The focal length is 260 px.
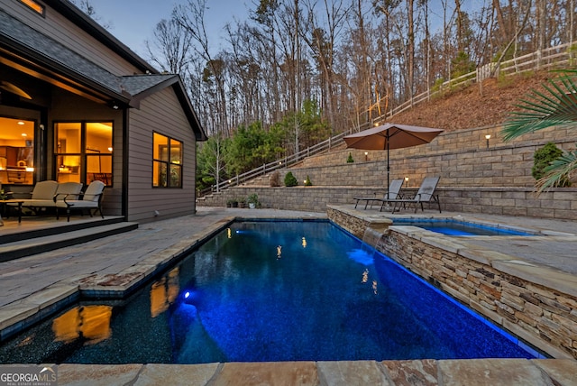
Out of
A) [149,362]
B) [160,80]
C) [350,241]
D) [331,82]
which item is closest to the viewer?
[149,362]

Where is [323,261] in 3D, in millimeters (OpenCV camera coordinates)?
(576, 1130, 4277)

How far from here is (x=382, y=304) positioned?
2.72 metres

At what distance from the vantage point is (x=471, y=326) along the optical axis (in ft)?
7.34

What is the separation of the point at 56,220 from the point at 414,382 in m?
6.36

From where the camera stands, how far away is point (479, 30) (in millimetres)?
16234

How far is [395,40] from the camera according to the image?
17.2 metres

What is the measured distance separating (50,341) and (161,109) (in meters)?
6.64

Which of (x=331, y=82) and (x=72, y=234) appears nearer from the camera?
(x=72, y=234)

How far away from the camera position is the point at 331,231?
6.87m

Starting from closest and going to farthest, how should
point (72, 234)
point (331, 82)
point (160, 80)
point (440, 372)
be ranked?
point (440, 372), point (72, 234), point (160, 80), point (331, 82)

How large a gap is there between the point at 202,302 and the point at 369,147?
667cm

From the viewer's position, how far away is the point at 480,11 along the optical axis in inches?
615

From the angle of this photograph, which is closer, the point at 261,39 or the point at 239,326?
the point at 239,326

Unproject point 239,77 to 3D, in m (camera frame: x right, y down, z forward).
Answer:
(-3.99, -9.40, 20.92)

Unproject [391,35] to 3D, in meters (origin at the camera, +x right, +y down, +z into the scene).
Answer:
(6.82, -10.40, 17.03)

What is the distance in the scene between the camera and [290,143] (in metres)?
16.2

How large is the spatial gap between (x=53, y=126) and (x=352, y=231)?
24.1 feet

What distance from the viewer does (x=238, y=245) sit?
17.4 feet

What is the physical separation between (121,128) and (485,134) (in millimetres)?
10905

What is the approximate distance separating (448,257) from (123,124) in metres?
6.69

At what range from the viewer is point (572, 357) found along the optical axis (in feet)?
5.27

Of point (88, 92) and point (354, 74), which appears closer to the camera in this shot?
point (88, 92)
